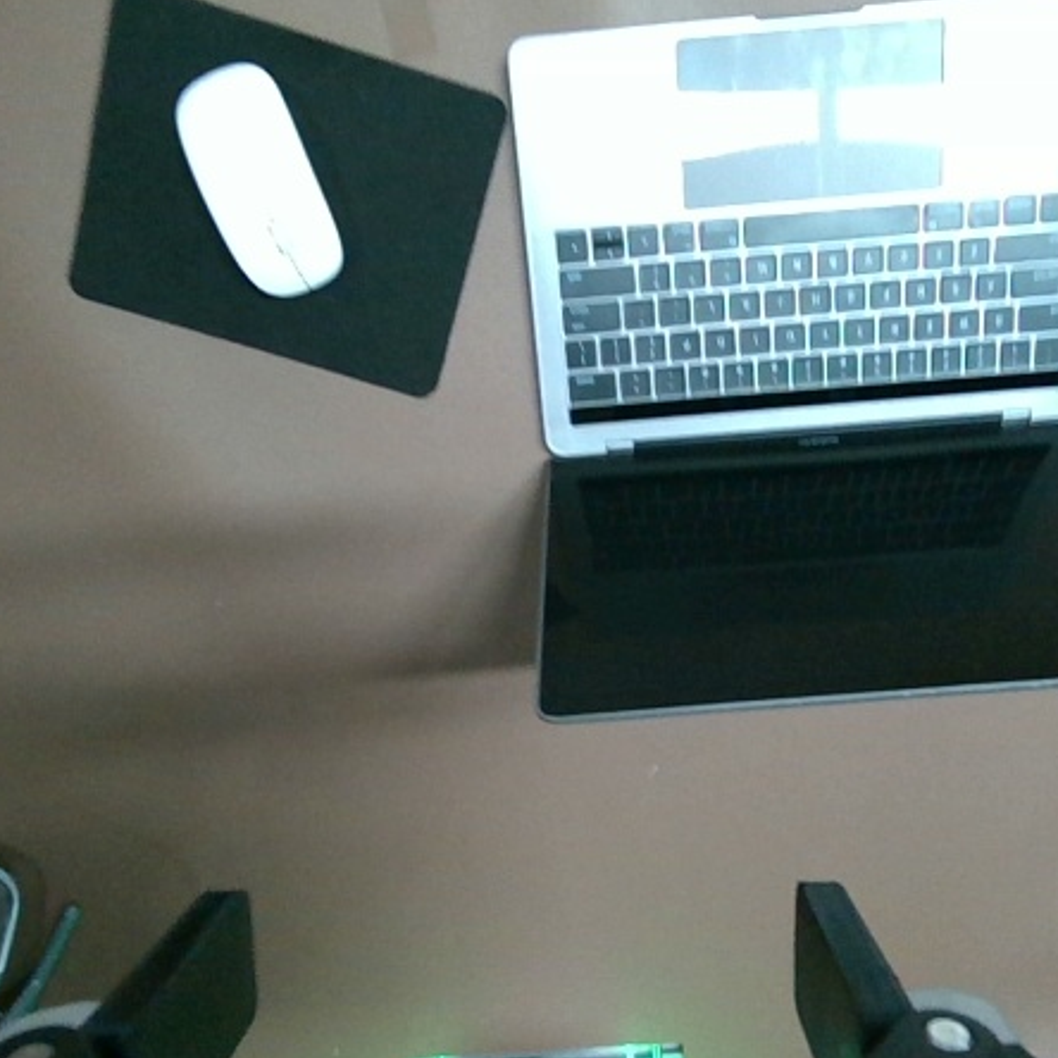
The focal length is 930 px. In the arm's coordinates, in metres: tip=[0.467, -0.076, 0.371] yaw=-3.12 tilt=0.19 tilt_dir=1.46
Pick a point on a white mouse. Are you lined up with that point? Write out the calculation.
White mouse: pixel (237, 132)
Where the gripper would land: (581, 505)
Offset right in the picture ≈ -0.169 m
Offset up in the picture ≈ 0.189 m
Picture right, in the arm's axes = (cos(yaw), sin(yaw)) = (cos(-3.12), sin(-3.12)) = (-1.000, -0.022)
Picture up, in the arm's axes = (-sin(yaw), cos(yaw)) = (0.022, -1.000)
Move = offset right × picture right + offset up × picture up = -0.169 × (-1.000, -0.022) + 0.189 × (0.022, -1.000) = (0.173, -0.185) m
Target = tip + move = (0.467, -0.076) + (0.173, -0.185) = (0.640, -0.261) m
Distance to move = √(0.173² + (-0.185)²) = 0.253 m
Lined up (within 0.02 m)? 0.253 ≥ 0.02, so no
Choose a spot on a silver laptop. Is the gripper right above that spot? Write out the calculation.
Silver laptop: pixel (813, 225)
Where the gripper would land: (581, 505)
Offset right in the picture ≈ 0.125 m
Offset up in the picture ≈ 0.137 m
Picture right, in the arm's axes = (cos(yaw), sin(yaw)) = (cos(-3.12), sin(-3.12)) = (-1.000, -0.022)
Picture up, in the arm's axes = (-sin(yaw), cos(yaw)) = (0.022, -1.000)
Move = offset right × picture right + offset up × picture up = 0.125 × (-1.000, -0.022) + 0.137 × (0.022, -1.000) = (-0.122, -0.140) m
Target = tip + move = (0.467, -0.076) + (-0.122, -0.140) = (0.345, -0.216) m
Distance to move = √((-0.122)² + (-0.140)²) = 0.186 m
Lined up (within 0.02 m)? 0.186 ≥ 0.02, so no
